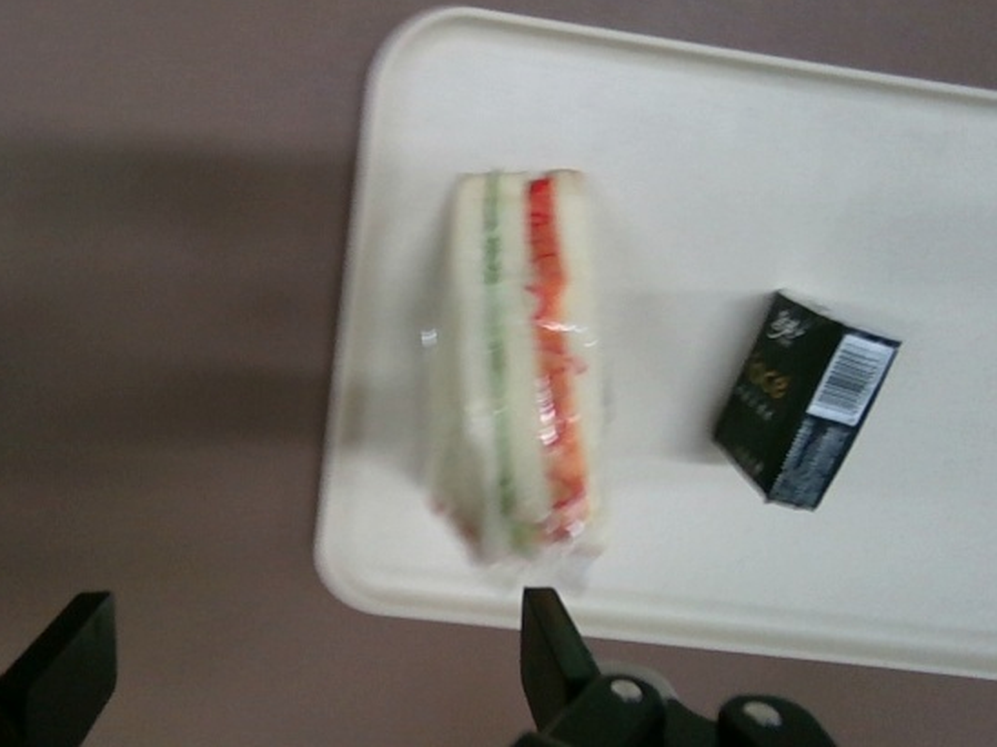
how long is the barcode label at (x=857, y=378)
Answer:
About 1.3 in
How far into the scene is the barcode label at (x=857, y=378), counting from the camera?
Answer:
About 10.1 in
